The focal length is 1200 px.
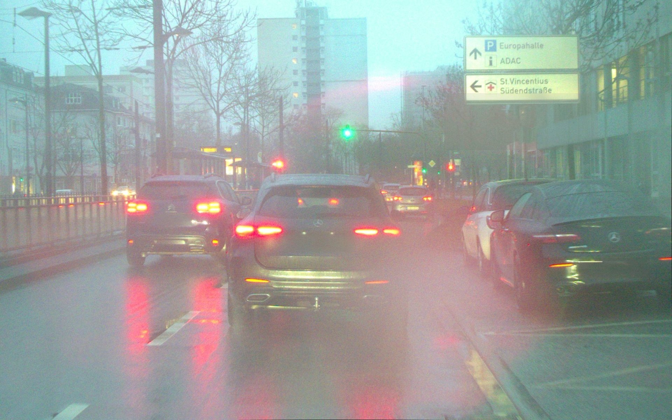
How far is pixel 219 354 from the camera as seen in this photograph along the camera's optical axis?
11237 millimetres

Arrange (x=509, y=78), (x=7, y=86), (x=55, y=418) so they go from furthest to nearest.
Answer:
(x=7, y=86), (x=509, y=78), (x=55, y=418)

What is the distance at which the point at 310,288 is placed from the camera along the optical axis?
37.1 feet

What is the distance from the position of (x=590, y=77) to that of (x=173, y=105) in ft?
45.4

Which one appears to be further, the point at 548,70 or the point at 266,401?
the point at 548,70

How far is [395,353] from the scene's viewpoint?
36.8 feet

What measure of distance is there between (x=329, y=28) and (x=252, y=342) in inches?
701

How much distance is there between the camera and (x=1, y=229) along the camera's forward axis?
18.7m

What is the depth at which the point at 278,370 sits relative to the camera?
11.2m

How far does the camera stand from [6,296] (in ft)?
52.3

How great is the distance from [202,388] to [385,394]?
1.71m

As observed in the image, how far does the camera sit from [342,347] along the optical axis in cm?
1126

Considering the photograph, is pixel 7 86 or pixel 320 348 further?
pixel 7 86

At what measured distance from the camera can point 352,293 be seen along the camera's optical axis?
11316 millimetres

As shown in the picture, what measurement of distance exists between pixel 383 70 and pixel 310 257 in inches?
694

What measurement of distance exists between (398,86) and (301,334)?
1770 cm

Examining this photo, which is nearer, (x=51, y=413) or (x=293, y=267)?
(x=51, y=413)

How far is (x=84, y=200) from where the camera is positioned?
24.7 m

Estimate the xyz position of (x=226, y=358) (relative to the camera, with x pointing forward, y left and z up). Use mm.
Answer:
(11201, 996, -1415)

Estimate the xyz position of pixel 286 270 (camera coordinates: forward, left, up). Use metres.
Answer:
(11.36, 0.45, -0.60)

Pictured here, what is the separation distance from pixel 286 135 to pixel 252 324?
1791 millimetres

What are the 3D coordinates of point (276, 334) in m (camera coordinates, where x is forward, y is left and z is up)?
(11.31, 0.54, -1.20)

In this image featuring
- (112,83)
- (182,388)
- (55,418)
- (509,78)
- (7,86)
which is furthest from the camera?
(7,86)
